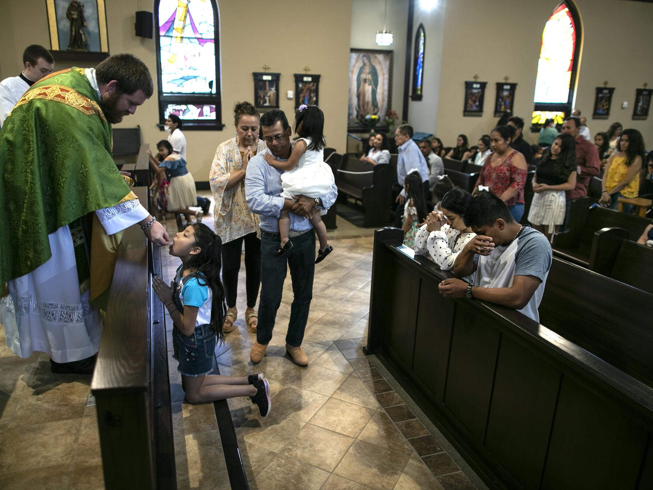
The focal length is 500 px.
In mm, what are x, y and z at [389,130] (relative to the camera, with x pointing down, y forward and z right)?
(-3206, 13943, 1766)

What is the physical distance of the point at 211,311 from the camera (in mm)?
2642

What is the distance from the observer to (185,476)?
2.41 m

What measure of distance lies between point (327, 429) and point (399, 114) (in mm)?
12675

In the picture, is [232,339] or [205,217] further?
[205,217]

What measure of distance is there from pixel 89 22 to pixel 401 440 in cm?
1000

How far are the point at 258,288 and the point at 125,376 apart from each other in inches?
113

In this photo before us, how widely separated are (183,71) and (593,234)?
9.03 m

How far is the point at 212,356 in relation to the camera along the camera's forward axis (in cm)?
273

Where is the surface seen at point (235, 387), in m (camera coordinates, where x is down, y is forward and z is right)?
(0.81, 2.81, -0.51)

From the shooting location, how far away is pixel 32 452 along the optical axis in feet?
7.87

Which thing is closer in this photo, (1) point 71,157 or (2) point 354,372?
(1) point 71,157

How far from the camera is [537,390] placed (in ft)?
6.99

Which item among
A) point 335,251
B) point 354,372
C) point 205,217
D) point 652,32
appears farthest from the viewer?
point 652,32

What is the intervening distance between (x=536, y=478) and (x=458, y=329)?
80 cm

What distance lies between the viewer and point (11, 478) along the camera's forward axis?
223cm

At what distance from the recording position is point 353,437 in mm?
2768

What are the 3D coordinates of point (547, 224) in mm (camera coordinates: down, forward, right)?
(-223, 5508, 2436)

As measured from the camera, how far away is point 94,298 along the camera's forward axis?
265cm

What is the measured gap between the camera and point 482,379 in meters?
2.50

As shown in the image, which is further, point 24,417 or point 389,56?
point 389,56

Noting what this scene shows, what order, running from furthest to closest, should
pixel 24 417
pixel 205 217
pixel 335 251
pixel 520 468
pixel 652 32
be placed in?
pixel 652 32
pixel 205 217
pixel 335 251
pixel 24 417
pixel 520 468

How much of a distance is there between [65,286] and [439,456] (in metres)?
2.15
